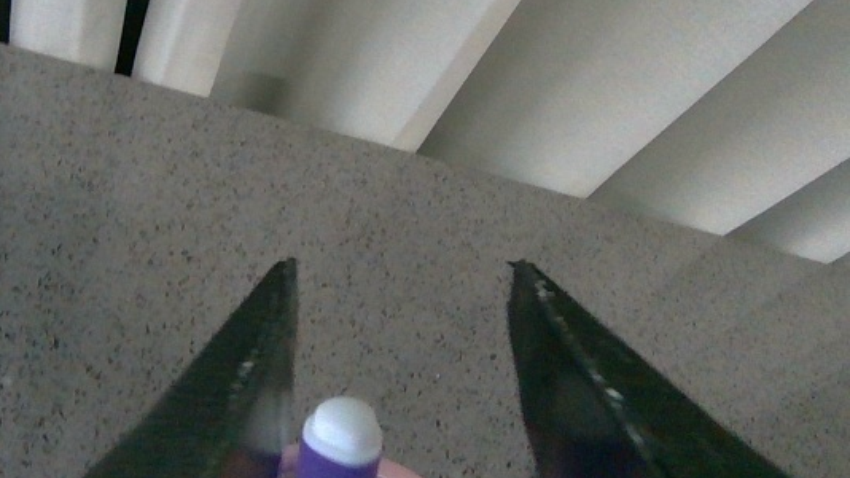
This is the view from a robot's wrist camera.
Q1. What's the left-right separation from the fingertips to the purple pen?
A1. Left 8 mm.

